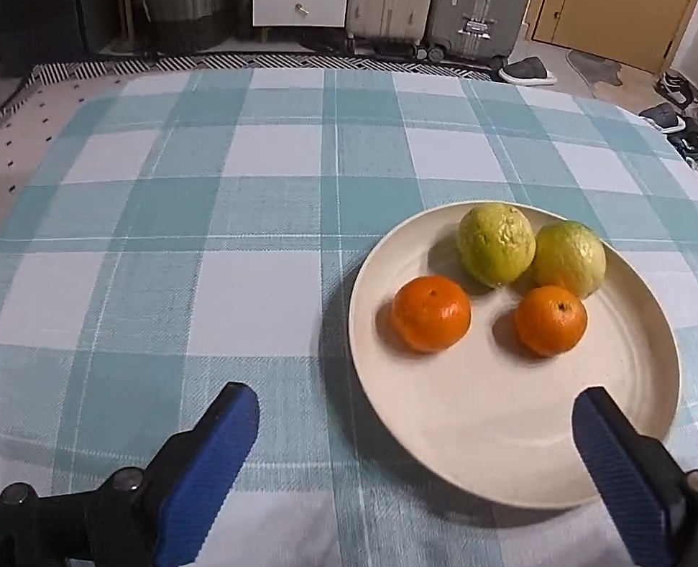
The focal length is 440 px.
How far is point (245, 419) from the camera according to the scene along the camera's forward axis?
0.112 meters

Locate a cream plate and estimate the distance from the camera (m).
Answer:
(535, 427), 0.216 m

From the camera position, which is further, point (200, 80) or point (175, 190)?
point (200, 80)

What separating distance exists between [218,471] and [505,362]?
0.193 metres

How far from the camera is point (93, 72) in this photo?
5.114ft

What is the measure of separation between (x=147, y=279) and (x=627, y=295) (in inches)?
12.74

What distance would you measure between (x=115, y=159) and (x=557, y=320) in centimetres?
36.7

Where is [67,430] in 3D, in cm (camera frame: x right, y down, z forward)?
(-16.1, 8.2, 20.1)

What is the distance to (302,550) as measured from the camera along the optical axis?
0.608ft

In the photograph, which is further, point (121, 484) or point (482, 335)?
point (482, 335)

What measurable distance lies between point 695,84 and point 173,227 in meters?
3.033

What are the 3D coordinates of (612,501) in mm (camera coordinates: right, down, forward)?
(57, 51, 78)

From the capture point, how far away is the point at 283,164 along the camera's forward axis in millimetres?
344

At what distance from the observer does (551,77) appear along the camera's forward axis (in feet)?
5.528

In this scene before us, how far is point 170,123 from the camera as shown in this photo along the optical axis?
0.375 m

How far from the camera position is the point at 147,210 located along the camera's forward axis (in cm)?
30.3

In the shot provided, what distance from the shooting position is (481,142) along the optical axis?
15.24 inches
